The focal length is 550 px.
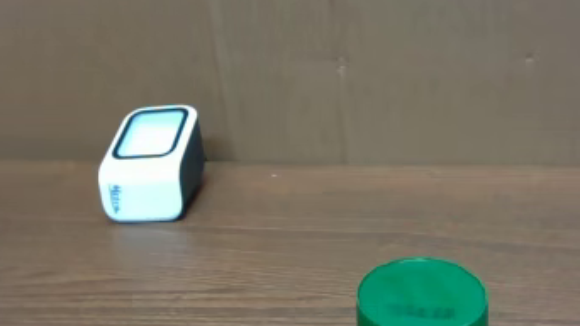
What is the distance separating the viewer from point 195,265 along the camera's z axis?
19.07 inches

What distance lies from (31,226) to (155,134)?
17.0cm

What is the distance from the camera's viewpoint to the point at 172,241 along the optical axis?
1.739 feet

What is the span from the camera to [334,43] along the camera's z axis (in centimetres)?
60.8

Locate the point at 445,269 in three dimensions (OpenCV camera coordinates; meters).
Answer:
(0.083, 0.057, 0.292)

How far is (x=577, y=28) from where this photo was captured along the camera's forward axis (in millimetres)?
526

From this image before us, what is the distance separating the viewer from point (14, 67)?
30.41 inches

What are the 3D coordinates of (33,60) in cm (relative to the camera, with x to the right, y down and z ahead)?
(-35.1, -14.0, 75.8)

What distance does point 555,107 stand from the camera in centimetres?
56.1

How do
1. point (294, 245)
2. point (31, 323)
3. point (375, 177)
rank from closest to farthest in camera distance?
1. point (31, 323)
2. point (294, 245)
3. point (375, 177)

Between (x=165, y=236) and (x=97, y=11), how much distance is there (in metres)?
0.323

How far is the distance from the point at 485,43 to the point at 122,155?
38.8 centimetres

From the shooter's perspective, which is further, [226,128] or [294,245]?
[226,128]

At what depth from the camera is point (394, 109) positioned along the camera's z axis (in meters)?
0.616

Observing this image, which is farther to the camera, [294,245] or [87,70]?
[87,70]

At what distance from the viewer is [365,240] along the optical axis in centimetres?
49.0

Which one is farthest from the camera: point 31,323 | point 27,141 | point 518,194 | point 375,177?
point 27,141

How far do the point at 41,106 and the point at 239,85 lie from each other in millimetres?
316

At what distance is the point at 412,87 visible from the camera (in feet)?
1.967

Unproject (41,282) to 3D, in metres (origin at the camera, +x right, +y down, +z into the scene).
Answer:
(-0.223, 0.108, 0.488)

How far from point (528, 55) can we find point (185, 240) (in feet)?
1.258

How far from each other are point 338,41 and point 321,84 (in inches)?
2.06

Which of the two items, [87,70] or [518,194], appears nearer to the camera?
[518,194]
